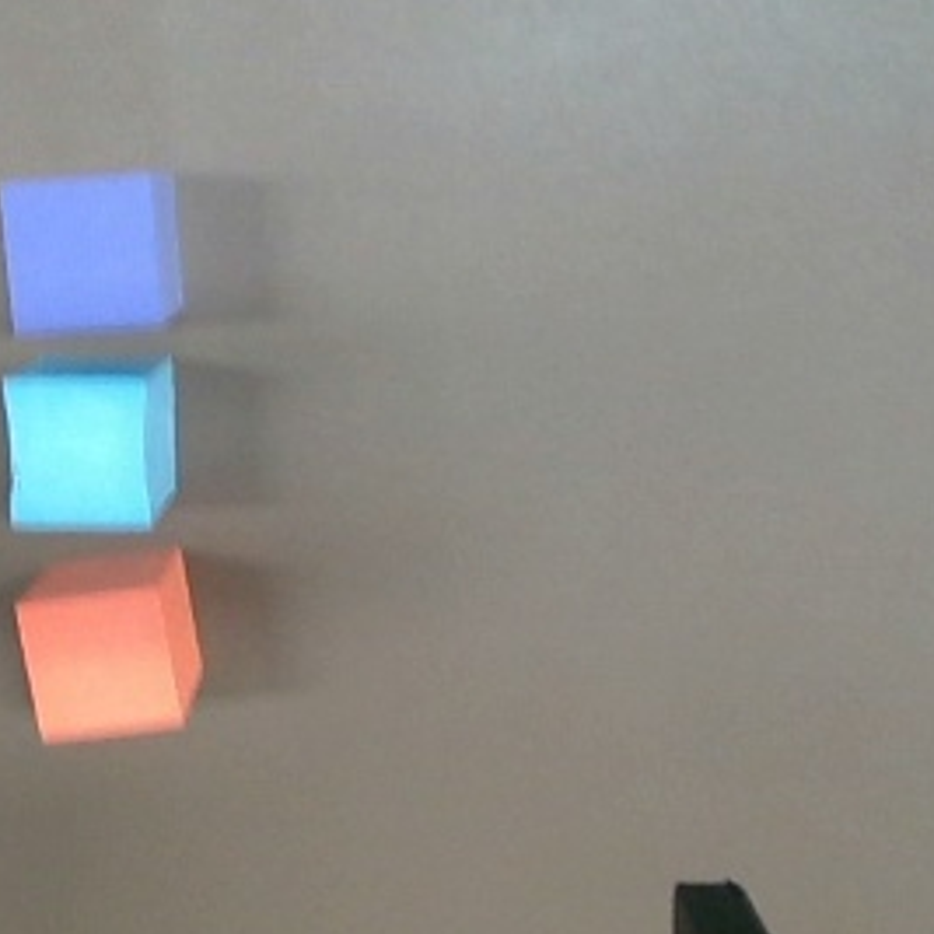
Q1. Does the blue block seen at column 89, row 236 stretch wider than 16 cm?
A1. No.

